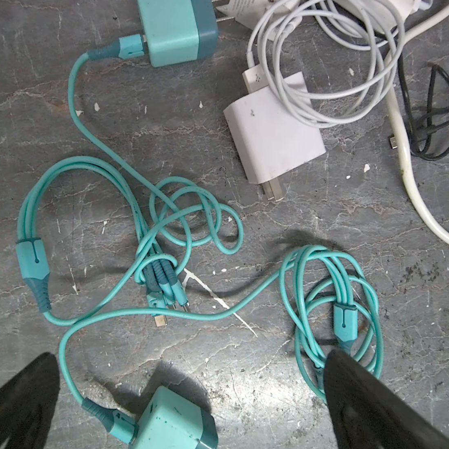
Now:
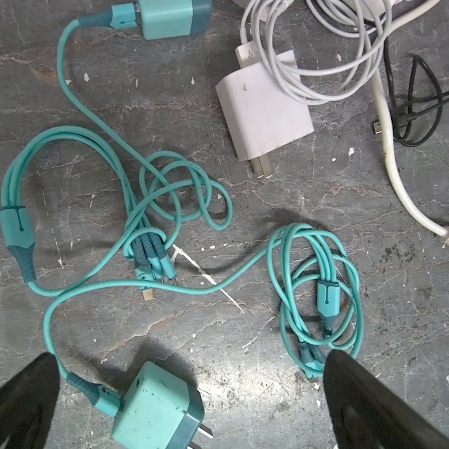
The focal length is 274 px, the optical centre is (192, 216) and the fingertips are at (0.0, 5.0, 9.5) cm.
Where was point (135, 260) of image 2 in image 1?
[147, 286]
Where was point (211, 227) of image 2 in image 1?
[221, 251]
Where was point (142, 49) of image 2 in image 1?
[150, 76]
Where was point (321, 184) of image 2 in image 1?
[336, 203]
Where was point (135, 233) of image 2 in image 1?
[146, 260]
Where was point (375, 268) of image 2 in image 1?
[395, 289]
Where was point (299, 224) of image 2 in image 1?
[313, 245]
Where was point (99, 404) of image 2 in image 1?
[113, 430]
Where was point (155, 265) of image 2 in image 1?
[166, 291]
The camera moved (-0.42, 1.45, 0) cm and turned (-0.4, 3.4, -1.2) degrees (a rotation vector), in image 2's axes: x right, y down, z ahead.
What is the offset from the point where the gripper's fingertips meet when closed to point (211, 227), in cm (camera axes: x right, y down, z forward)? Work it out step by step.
Same point in image 1: (221, 251)
Lens distortion: small
Corrected for the turn = (221, 251) rotated by (0.4, -3.4, 1.2) degrees = (204, 249)
Disparity in y = 249 - 227 = 22 px
Pixels from centre = 249 - 216 = 33 px
Depth = (focal length · move down - pixels from centre · move ahead) / disparity = (274 · 1.45 - 33 · 0) / 22 = (397.3 - 0) / 22 = 397.3 / 22 = 18.1 cm
Right of the camera = (x - centre x) · depth / focal length = (211 - 192) · 18.1 / 274 = 1.3 cm
Down from the camera = (y - centre y) · depth / focal length = (227 - 216) · 18.1 / 274 = 0.7 cm
From the fingertips = (right, down, depth) - fingertips = (1.3, 0.7, 18.1) - (0.0, 5.0, 9.5) = (1.3, -4.3, 8.6) cm
Between the fingers? no
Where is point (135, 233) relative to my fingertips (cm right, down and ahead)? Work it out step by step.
Same point in image 1: (146, 260)
Lens distortion: small
Corrected for the turn = (146, 260) rotated by (0.4, -3.4, 1.2) degrees = (128, 257)
Disparity in y = 257 - 233 = 24 px
Pixels from centre = 257 - 216 = 41 px
Depth = (focal length · move down - pixels from centre · move ahead) / disparity = (274 · 1.45 - 41 · 0) / 24 = (397.3 - 0) / 24 = 397.3 / 24 = 16.6 cm
Right of the camera = (x - centre x) · depth / focal length = (135 - 192) · 16.6 / 274 = -3.5 cm
Down from the camera = (y - centre y) · depth / focal length = (233 - 216) · 16.6 / 274 = 1.0 cm
From the fingertips = (right, down, depth) - fingertips = (-3.5, 1.0, 16.6) - (0.0, 5.0, 9.5) = (-3.5, -4.0, 7.1) cm
Between the fingers? no
